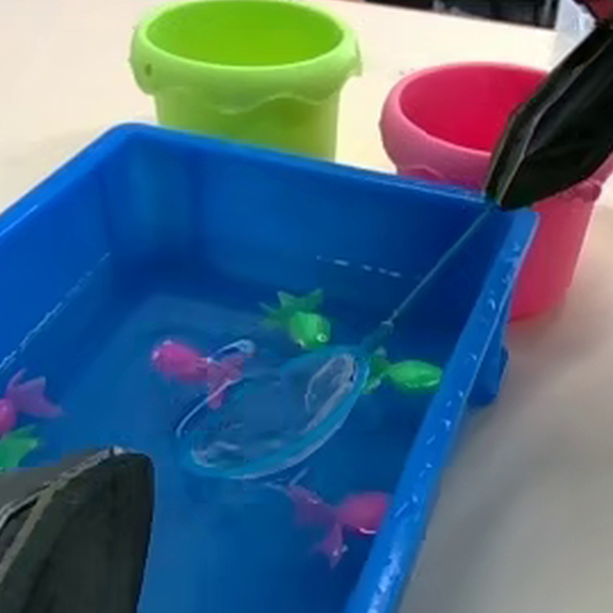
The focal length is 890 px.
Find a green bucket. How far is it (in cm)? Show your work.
Location: (256, 71)
Edge pixels: (132, 43), (340, 86)
Apparent size = sqrt((340 - 132)^2 + (86 - 43)^2) = 212 px
Physical size ≈ 9.6 cm
Distance from the camera = focal length * physical size / apparent size = 890 * 9.6 / 212 = 40.3 cm
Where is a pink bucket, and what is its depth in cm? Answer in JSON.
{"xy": [443, 117], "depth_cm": 40.6}
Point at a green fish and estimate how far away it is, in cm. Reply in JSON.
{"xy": [306, 327], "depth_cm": 36.1}
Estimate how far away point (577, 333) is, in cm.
40.2
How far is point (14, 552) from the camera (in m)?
0.065
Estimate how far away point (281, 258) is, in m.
0.371
